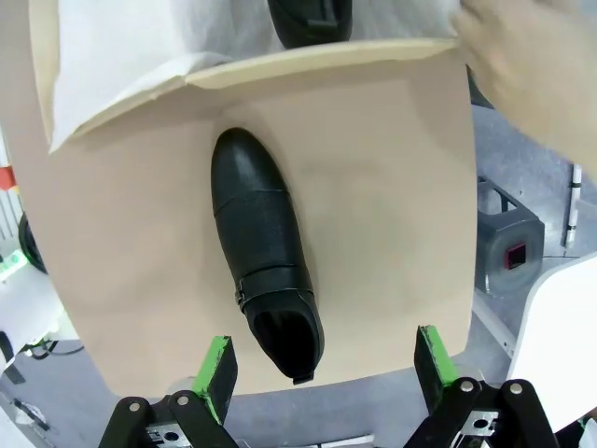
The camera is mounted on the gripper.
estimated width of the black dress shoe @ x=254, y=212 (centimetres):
7.5
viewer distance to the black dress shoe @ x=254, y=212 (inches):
12.6
